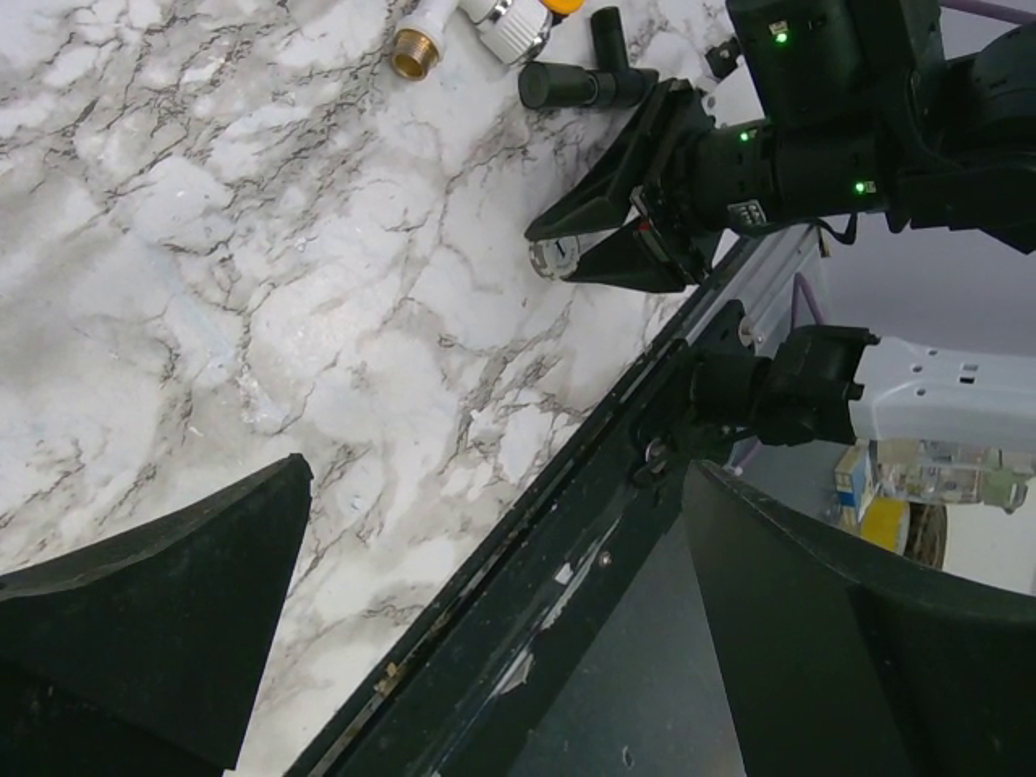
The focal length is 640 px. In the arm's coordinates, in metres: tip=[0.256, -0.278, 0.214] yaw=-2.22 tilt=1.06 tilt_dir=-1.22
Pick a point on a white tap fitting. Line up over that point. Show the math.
White tap fitting: at (512, 28)
Where the gripper would land: (209, 421)
Offset right in the image ≈ 0.153 m
Offset up in the image ≈ 0.217 m
Image right, in the arm's axes = (cos(yaw), sin(yaw)) = (cos(-2.22), sin(-2.22)) = (-0.605, -0.797)
Image up, in the arm's axes = (-sin(yaw), cos(yaw)) = (0.797, -0.605)
Move = offset right × image right + offset up × image up = 0.153 × (-0.605, -0.797) + 0.217 × (0.797, -0.605) = (0.080, -0.253) m
Goal = tip + move = (0.256, -0.278) + (0.080, -0.253) = (0.336, -0.531) m
Distance to move = √(0.080² + (-0.253)²) = 0.265 m
Lined up before the move (within 0.02 m)? 0.265 ≥ 0.02, so no
